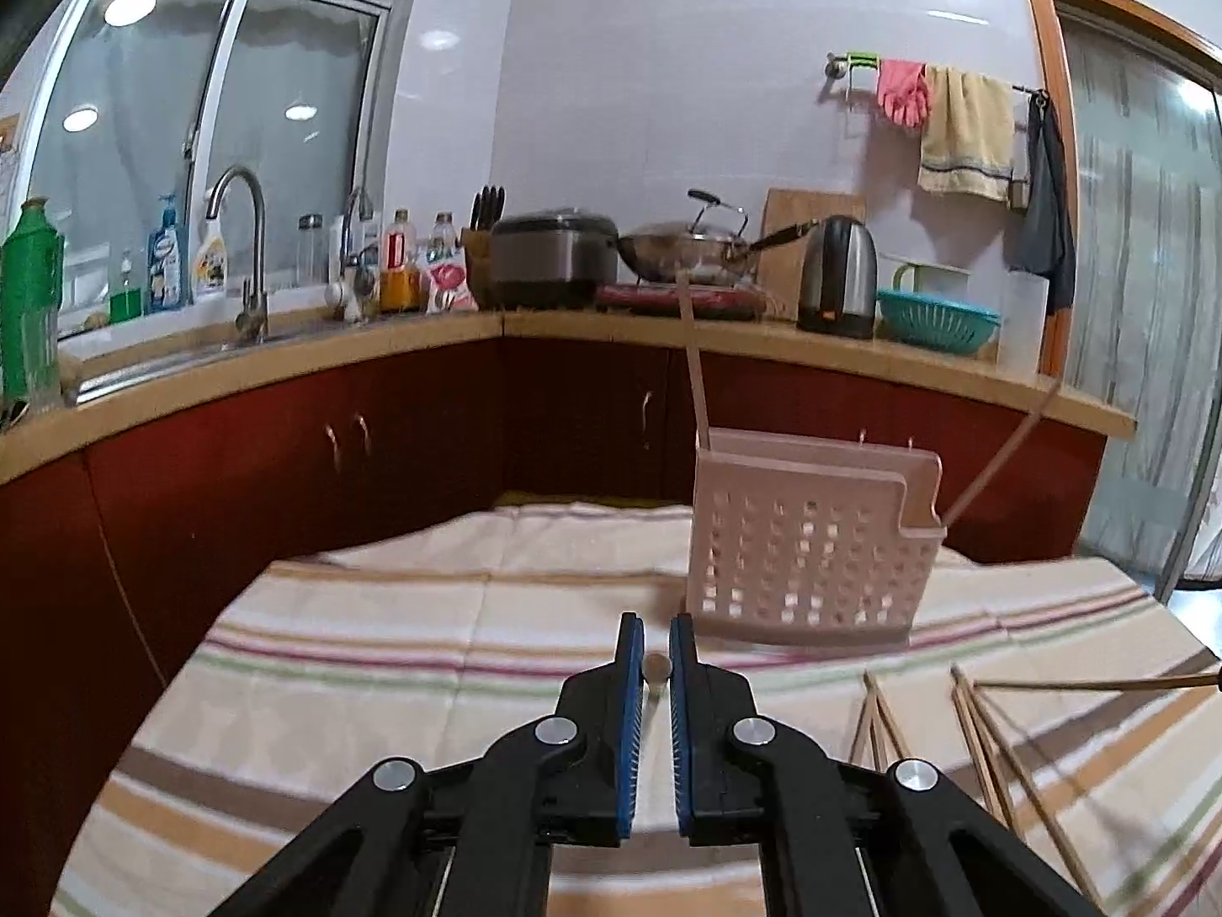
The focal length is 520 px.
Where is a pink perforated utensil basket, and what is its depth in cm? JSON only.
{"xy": [813, 546], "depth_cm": 33.4}
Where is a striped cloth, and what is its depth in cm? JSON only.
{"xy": [425, 644], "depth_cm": 34.9}
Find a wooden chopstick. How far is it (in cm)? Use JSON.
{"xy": [1033, 792], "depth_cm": 22.5}
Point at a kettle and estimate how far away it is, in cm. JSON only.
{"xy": [836, 302], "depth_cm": 83.1}
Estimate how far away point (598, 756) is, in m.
0.075
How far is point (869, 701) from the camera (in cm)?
31.7
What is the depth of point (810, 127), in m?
1.049
